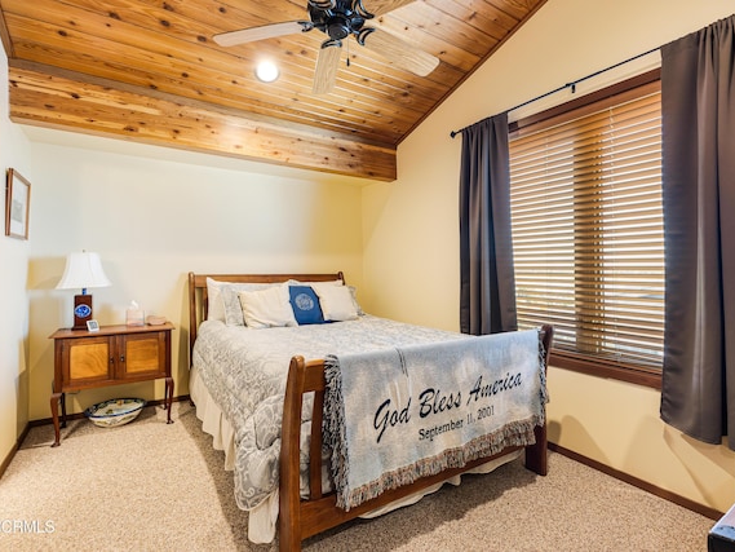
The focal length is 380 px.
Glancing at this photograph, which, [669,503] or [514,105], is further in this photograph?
[514,105]

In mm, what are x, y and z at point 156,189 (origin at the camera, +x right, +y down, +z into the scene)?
(-1884, -774, 3335)

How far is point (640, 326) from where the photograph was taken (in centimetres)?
225

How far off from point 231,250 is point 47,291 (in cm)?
149

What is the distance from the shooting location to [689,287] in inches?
77.1

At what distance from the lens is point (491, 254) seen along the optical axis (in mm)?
2902

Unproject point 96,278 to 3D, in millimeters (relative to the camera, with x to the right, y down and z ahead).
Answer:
(-2015, 19, 2751)

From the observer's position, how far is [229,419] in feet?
6.89

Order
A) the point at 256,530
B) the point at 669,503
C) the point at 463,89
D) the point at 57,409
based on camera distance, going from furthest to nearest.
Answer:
1. the point at 463,89
2. the point at 57,409
3. the point at 669,503
4. the point at 256,530

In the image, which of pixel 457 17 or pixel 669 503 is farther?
pixel 457 17

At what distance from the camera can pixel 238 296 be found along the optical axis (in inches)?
126

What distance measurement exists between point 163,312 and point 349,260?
2.05 m

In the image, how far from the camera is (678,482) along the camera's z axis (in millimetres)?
2052

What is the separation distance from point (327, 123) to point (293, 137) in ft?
1.19

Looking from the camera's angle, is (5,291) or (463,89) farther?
(463,89)

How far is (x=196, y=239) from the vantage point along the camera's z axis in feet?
11.6

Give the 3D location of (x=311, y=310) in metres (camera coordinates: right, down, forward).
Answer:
(-0.50, 0.31, 3.41)

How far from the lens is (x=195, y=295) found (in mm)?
3446

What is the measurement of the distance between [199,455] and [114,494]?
516mm

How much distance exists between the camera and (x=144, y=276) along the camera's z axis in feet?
10.8

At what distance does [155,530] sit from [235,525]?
359mm

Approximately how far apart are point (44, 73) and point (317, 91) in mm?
1842

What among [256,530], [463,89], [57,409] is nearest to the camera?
[256,530]
